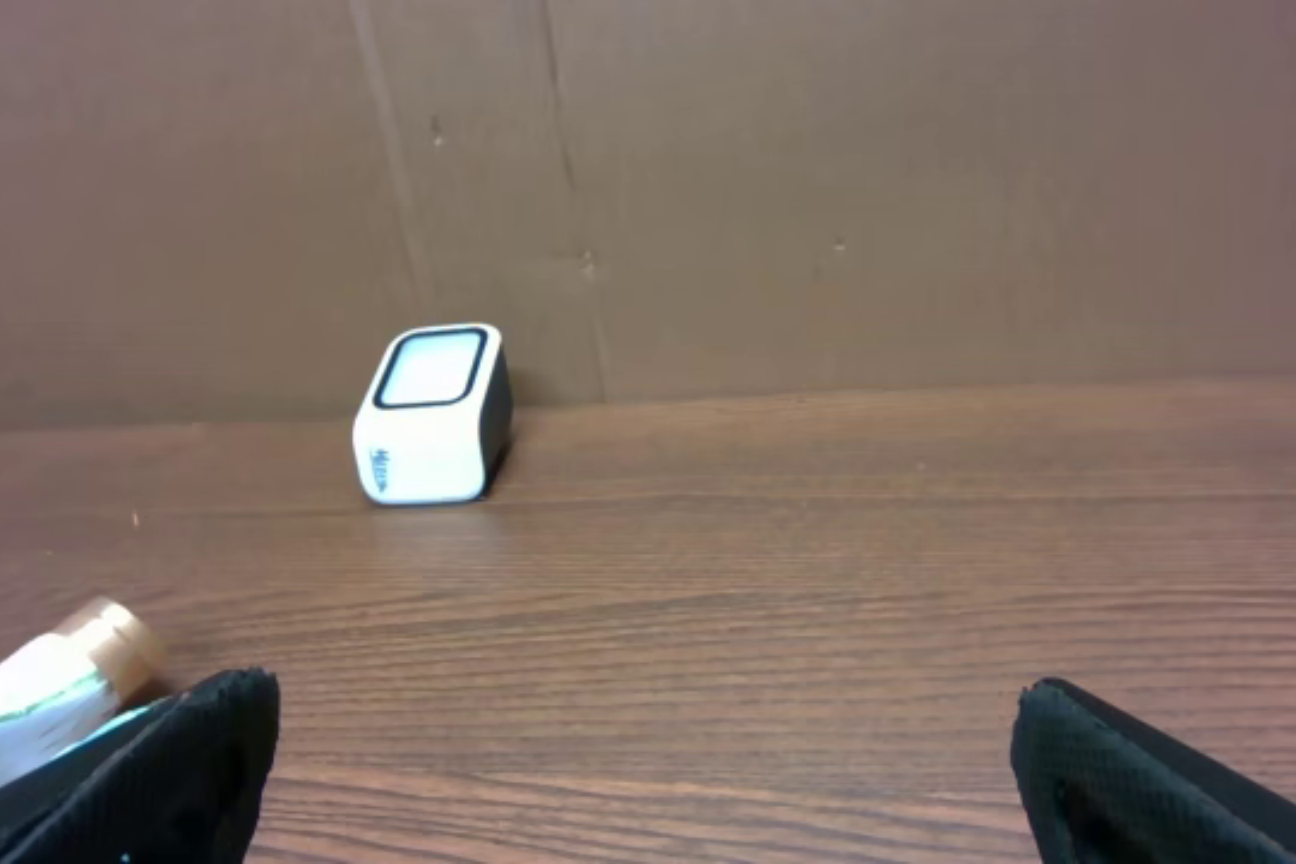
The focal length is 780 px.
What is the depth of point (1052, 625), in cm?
36.3
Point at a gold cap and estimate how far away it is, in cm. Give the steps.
Location: (106, 632)
Opposite edges: (82, 610), (149, 680)
Apparent size = √((149 − 82)² + (680 − 610)²) = 97 px
Actual size ≈ 4.4 cm
Distance from the camera = focal length × actual size / apparent size = 780 × 4.4 / 97 = 35.4 cm
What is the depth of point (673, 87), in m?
0.552
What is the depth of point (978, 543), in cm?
42.5
